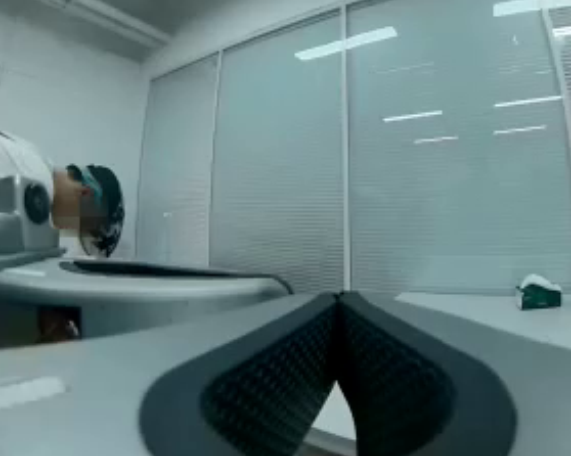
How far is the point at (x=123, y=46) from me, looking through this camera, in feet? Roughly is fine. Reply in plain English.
9 feet from the camera.
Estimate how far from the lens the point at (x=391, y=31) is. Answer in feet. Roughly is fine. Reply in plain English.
Somewhere near 4 feet.
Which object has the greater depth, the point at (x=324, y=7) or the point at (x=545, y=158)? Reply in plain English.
Probably the point at (x=324, y=7).
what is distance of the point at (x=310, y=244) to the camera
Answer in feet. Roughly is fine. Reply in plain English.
Depth: 6 feet.
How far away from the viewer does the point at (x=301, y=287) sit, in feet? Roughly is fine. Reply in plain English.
Estimated at 6 feet.
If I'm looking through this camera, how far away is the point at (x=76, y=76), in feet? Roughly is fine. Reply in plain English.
8 feet or so.
